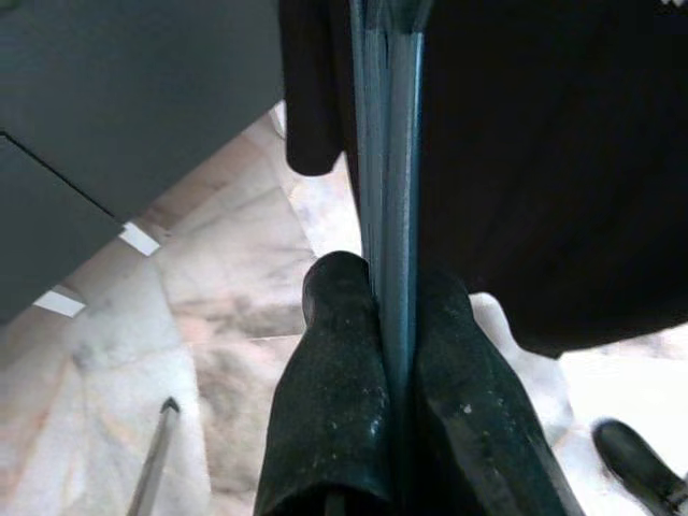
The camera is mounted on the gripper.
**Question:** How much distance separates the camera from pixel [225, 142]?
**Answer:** 72.2 centimeters

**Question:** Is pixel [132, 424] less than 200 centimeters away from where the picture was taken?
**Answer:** Yes

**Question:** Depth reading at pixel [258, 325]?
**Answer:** 84.3 centimeters

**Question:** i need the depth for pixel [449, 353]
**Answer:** 6.3 centimeters

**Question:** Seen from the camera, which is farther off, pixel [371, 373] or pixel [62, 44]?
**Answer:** Pixel [62, 44]

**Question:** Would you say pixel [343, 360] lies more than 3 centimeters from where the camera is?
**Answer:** Yes

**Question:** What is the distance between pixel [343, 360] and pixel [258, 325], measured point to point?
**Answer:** 80.8 centimeters

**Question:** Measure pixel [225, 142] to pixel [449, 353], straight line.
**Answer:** 72.2 centimeters

